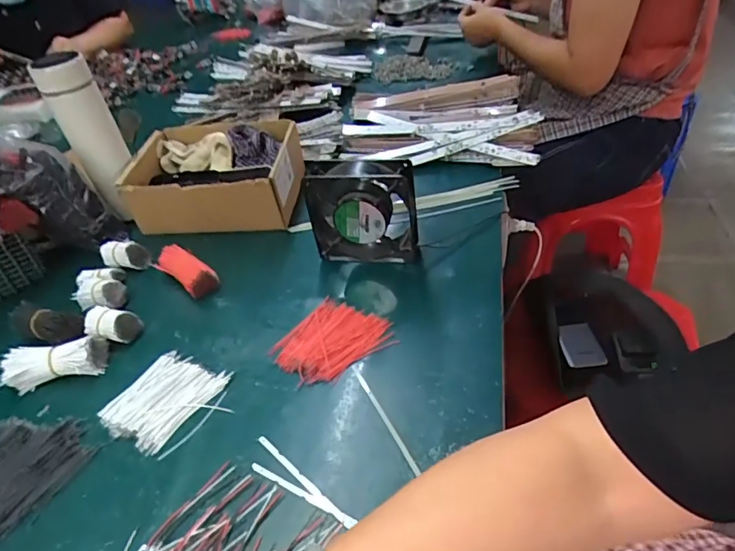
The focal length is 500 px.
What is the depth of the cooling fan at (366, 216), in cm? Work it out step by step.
Edges: (307, 209), (416, 209)
Actual size ≈ 12.8 cm
Apparent size = 416 - 307 = 109 px
Distance = focal length * actual size / apparent size = 500 * 12.8 / 109 = 58.7 cm
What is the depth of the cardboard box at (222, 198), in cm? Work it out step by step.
Edges: (117, 181), (305, 171)
Actual size ≈ 27.1 cm
Apparent size = sqrt((305 - 117)^2 + (181 - 171)^2) = 188 px
Distance = focal length * actual size / apparent size = 500 * 27.1 / 188 = 72.1 cm
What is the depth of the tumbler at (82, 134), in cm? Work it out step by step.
Edges: (41, 58), (131, 219)
Actual size ≈ 25.3 cm
Apparent size = sqrt((131 - 41)^2 + (219 - 58)^2) = 184 px
Distance = focal length * actual size / apparent size = 500 * 25.3 / 184 = 68.8 cm
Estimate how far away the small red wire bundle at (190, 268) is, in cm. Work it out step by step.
Edges: (162, 248), (215, 290)
Actual size ≈ 8.3 cm
Apparent size = sqrt((215 - 162)^2 + (290 - 248)^2) = 68 px
Distance = focal length * actual size / apparent size = 500 * 8.3 / 68 = 61.0 cm
